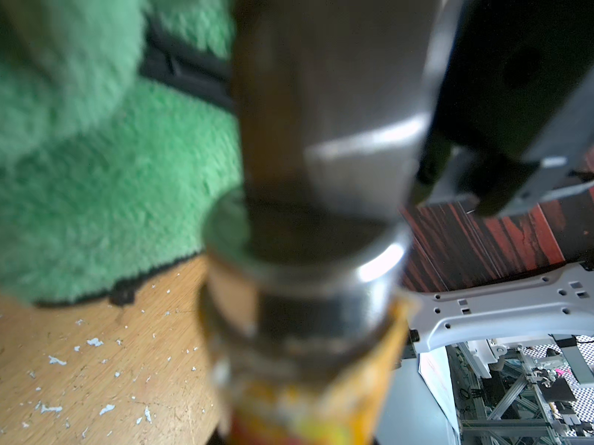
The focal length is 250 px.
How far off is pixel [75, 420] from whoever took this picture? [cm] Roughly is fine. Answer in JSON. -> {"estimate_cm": 18}
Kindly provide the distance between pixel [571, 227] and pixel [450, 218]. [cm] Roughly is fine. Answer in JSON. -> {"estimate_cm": 21}
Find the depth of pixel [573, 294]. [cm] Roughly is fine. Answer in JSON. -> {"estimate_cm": 24}
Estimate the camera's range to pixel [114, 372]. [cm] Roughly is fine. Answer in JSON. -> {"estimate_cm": 20}
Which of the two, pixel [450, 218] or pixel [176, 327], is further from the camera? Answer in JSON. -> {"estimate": "pixel [450, 218]"}
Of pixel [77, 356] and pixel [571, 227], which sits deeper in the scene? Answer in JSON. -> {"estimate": "pixel [571, 227]"}
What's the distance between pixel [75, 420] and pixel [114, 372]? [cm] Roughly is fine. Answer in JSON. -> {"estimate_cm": 3}
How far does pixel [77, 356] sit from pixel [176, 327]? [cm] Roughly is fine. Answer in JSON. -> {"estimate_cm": 8}
